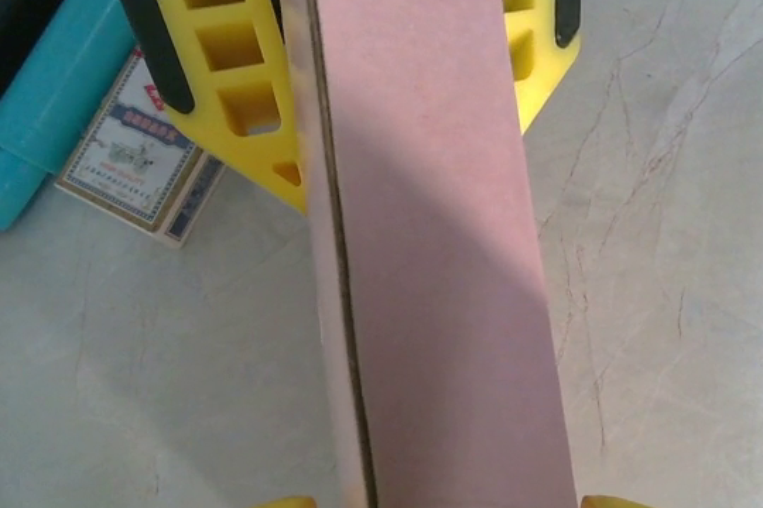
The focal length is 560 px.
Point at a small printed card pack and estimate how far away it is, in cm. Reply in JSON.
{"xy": [134, 147], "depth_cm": 23.7}
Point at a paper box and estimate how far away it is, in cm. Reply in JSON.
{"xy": [437, 332], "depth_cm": 7.5}
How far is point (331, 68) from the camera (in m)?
0.08
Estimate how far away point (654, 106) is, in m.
0.22
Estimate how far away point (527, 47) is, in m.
0.12
